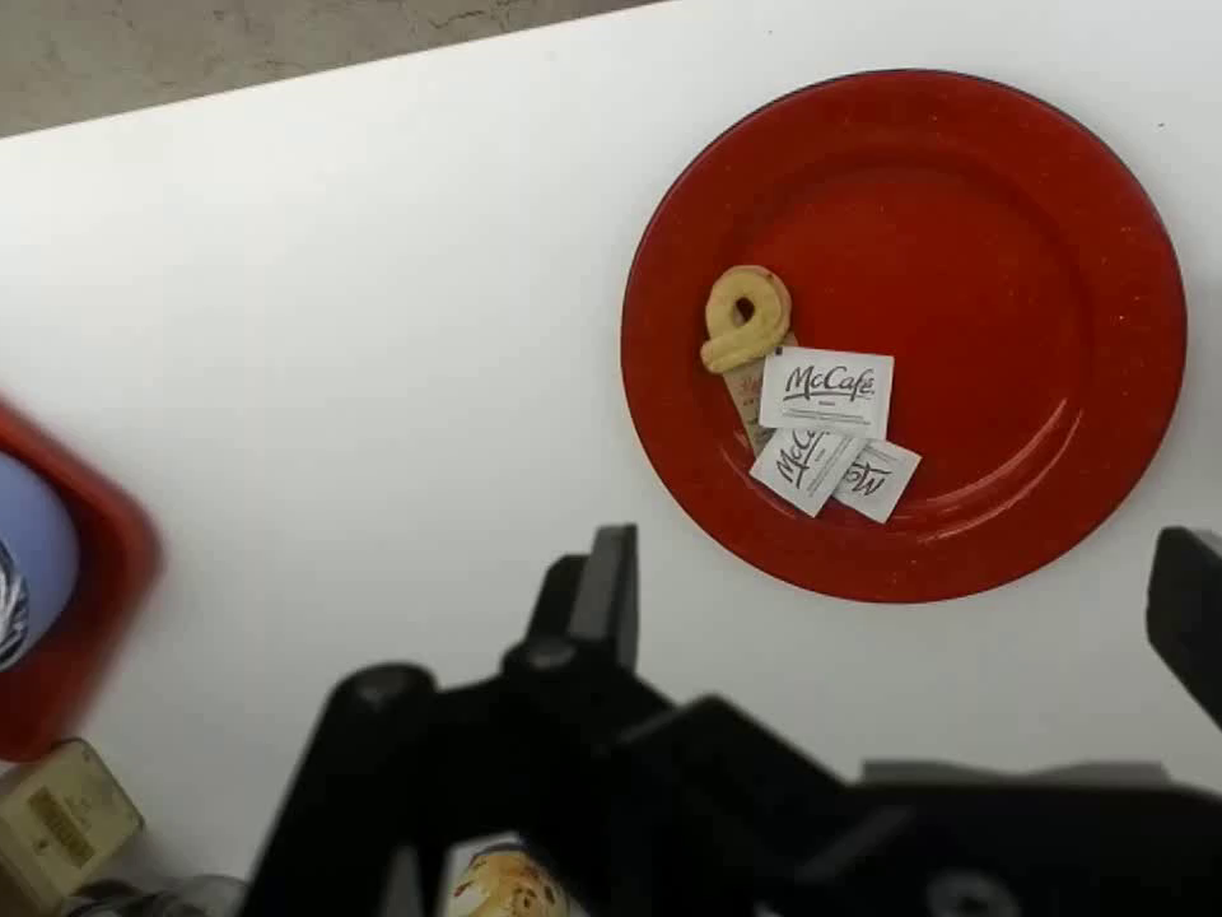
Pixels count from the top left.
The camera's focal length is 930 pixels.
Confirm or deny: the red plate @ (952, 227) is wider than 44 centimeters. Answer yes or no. no
